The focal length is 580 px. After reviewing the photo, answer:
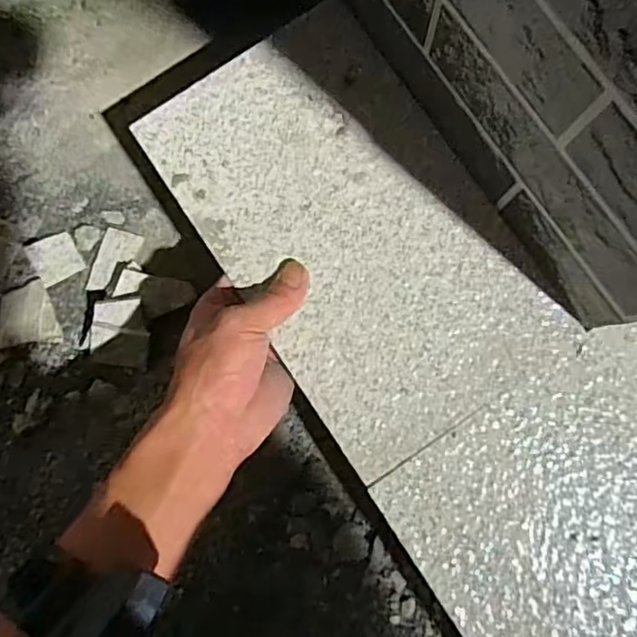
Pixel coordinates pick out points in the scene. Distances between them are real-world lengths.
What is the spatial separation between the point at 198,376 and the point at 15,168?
29.3cm

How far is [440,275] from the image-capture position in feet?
1.285

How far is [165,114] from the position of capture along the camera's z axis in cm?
40.8

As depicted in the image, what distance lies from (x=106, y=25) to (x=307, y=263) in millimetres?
319

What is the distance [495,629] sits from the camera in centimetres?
37.5

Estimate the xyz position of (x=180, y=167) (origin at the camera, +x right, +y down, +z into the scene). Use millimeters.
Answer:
(-97, -107, 405)

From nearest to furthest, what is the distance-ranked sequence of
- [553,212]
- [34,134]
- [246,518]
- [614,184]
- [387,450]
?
[614,184] < [553,212] < [387,450] < [246,518] < [34,134]

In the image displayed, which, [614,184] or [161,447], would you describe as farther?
[161,447]

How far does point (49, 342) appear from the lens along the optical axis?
0.492 m

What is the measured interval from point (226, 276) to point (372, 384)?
0.124 meters

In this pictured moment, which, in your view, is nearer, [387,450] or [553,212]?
[553,212]

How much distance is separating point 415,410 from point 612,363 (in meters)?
0.136

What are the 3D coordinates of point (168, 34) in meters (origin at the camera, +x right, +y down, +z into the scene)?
(-0.136, -0.258, 0.513)

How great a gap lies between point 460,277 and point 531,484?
142 mm

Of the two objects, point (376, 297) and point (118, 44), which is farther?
point (118, 44)

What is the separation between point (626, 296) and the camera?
306 mm

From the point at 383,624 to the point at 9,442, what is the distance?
324mm

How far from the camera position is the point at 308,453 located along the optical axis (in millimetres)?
476

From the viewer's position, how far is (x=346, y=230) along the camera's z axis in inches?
15.61

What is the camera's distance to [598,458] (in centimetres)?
37.8

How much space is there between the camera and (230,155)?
40.4cm

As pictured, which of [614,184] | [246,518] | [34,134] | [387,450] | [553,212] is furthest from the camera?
[34,134]

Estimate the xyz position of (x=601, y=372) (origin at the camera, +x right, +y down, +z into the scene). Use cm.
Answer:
(18.9, 3.6, 38.2)
